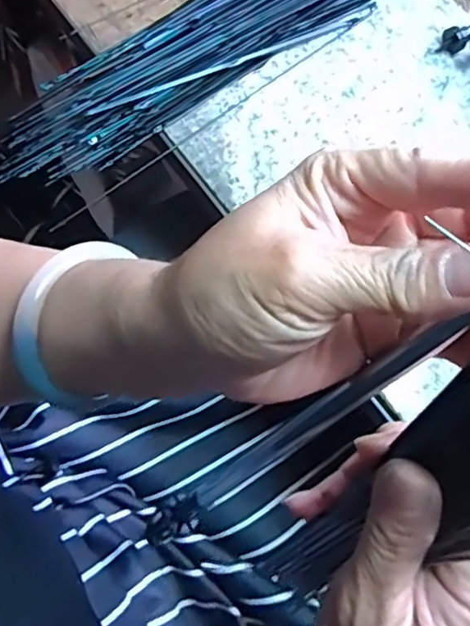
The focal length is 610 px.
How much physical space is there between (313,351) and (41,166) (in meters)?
0.280

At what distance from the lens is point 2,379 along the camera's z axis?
0.282 meters

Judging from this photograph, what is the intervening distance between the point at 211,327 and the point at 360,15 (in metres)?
0.370

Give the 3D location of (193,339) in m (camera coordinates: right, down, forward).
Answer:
(-0.012, 0.006, 0.189)

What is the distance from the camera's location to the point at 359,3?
17.50 inches

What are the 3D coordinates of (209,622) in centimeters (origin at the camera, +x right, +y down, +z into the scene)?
(-1.7, 21.1, 49.0)

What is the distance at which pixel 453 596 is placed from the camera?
200 millimetres

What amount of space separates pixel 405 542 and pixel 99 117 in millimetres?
330

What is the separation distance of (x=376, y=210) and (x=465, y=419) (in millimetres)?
65

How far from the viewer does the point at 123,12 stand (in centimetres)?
46.3

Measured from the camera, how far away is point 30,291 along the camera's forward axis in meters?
0.253

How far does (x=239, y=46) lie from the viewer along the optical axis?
0.430 meters

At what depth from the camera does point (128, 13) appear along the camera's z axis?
1.525 ft

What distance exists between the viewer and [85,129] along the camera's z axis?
410mm

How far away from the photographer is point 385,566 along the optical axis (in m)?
0.199

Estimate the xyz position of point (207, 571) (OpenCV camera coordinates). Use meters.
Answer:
(-0.018, 0.174, 0.478)

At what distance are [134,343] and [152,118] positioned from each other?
25.1cm

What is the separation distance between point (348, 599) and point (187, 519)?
0.181 metres
